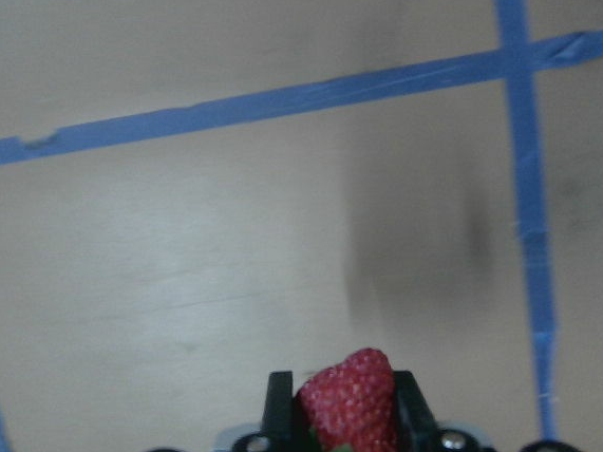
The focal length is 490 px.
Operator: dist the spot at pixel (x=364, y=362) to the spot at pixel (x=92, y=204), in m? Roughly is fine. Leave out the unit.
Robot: 0.13
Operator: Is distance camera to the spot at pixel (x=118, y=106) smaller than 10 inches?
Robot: yes
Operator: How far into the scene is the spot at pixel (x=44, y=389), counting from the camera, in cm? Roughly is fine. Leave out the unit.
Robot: 22
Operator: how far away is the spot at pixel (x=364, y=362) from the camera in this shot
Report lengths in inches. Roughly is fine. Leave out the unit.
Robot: 6
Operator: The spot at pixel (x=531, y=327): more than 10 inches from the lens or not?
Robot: no
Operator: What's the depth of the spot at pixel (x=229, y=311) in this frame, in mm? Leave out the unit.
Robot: 202
